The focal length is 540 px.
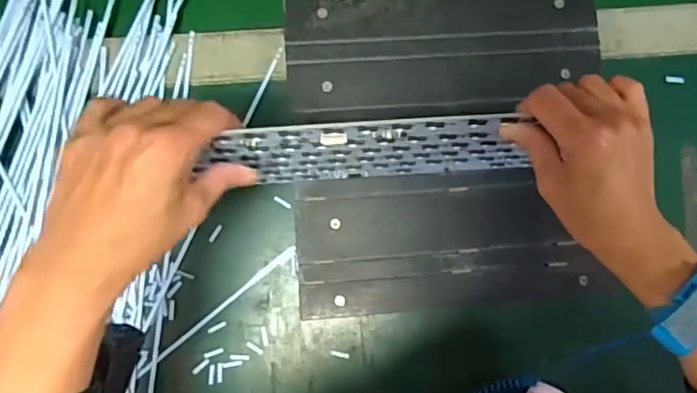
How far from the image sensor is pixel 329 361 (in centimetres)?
43.2

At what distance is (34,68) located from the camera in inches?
17.88

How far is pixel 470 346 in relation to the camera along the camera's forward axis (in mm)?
421

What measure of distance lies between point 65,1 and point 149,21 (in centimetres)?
6.3

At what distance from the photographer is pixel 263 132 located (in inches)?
12.39

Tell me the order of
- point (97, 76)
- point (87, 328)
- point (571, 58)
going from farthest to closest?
point (97, 76) > point (571, 58) > point (87, 328)

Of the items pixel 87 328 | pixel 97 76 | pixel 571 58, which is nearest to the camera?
pixel 87 328

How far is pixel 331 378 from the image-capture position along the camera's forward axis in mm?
431

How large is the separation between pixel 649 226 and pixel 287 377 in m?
0.289

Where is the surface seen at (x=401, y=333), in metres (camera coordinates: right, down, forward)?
(0.044, 0.107, 0.429)

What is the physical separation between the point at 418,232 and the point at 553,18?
8.04 inches

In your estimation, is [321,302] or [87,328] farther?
[321,302]

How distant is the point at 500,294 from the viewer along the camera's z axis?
0.413 m

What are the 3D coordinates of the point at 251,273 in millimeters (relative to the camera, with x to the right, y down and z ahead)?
(-73, 60, 448)

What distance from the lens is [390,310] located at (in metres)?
0.422

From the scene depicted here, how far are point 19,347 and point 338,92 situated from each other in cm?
25.9

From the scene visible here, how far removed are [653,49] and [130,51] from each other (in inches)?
16.49

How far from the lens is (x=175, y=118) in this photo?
29.6 centimetres

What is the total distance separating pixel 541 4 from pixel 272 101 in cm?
22.9

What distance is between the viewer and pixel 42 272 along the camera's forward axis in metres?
0.268

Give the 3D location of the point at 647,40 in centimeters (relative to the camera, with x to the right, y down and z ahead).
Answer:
(24.7, -12.9, 41.4)

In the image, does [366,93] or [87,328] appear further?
[366,93]

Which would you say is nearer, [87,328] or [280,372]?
[87,328]
